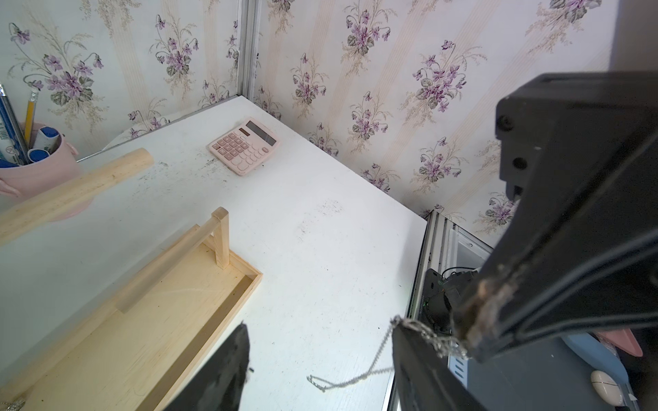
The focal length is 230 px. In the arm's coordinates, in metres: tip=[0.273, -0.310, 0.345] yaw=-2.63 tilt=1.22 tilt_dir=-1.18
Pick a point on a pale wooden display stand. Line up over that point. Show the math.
Pale wooden display stand: at (126, 360)
Spot straight below the gripper: (249, 397)
Offset right in the picture: about -0.169 m
Offset up in the picture: about 0.033 m
Picture right, in the arm's axes = (cos(yaw), sin(yaw)) = (cos(-2.63), sin(-2.63)) = (-0.872, -0.490)
Picture up, in the arm's axes = (-sin(yaw), cos(yaw)) = (0.490, -0.872)
Move = offset right * picture right + offset up * picture up = -0.169 * (-0.872, -0.490) + 0.033 * (0.490, -0.872) = (0.164, 0.054) m
New position = tip + move = (0.273, -0.310) + (0.164, 0.054) = (0.437, -0.256) m
Distance to move = sqrt(0.164^2 + 0.054^2) = 0.173 m
Lined up already (within 0.02 m)? 0.173 >= 0.02, so no
